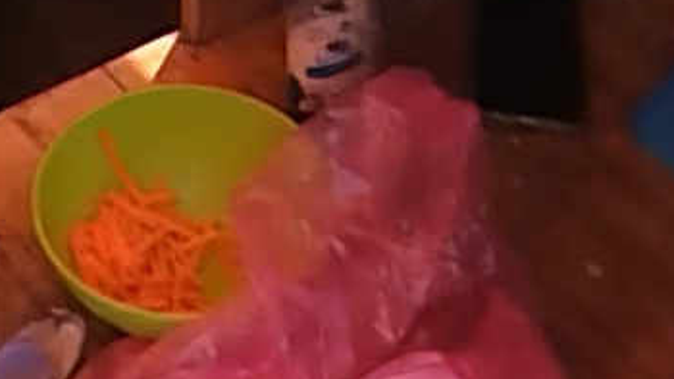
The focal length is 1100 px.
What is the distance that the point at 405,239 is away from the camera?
1.755 feet

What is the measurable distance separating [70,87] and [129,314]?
8.85 inches

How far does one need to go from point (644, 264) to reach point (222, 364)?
0.918ft

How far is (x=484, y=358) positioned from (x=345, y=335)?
0.270 ft

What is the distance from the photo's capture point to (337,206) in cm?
55.2

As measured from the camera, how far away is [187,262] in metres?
0.625

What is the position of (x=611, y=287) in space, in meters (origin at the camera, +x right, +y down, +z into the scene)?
(0.164, 0.059, 0.656)

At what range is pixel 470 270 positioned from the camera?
61.3cm

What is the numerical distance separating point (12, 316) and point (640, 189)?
38.3cm

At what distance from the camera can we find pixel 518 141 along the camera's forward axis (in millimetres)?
712

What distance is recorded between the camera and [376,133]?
1.782ft

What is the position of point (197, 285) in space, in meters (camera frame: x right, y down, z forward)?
(-0.078, 0.054, 0.618)

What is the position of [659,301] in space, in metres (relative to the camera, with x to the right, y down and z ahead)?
(0.189, 0.065, 0.641)

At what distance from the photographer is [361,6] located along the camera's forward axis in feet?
2.198

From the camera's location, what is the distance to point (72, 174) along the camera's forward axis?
1.986 ft

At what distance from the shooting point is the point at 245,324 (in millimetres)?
515

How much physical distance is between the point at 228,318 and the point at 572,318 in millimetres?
221
